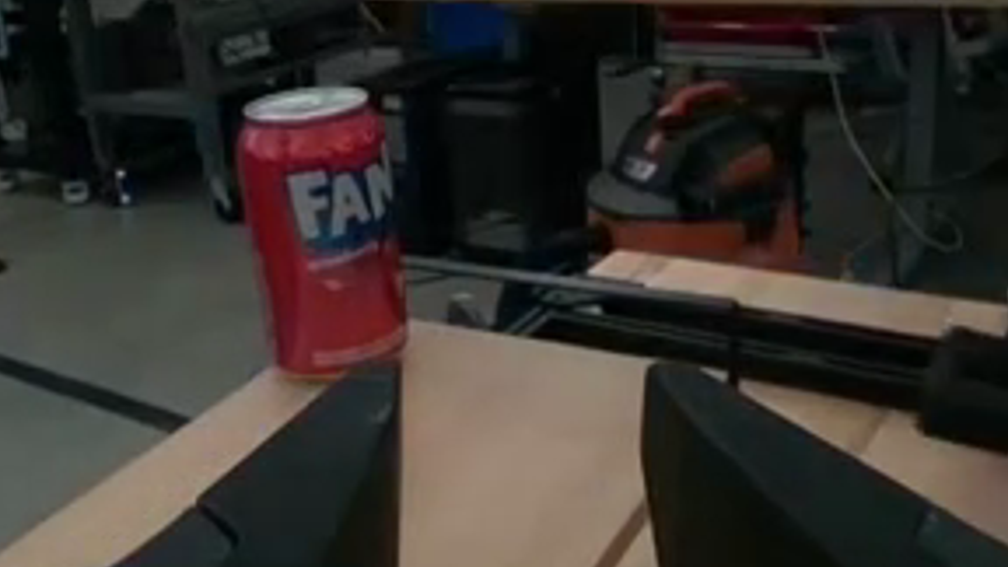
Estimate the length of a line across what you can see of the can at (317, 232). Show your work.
True span: about 6.0 cm
Edge pixels: (254, 243), (392, 220)
Span in pixels = sqrt((392 - 254)^2 + (243 - 220)^2) = 140 px
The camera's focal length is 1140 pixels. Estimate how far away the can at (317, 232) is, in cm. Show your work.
Distance from the camera = focal length * true span / span in pixels = 1140 * 6.0 / 140 = 48.9 cm
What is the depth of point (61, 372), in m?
2.845
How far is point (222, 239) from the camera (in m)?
3.670
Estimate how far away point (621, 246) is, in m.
2.476
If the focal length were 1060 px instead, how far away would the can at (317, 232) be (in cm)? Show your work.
Distance from the camera = focal length * true span / span in pixels = 1060 * 6.0 / 140 = 45.4 cm
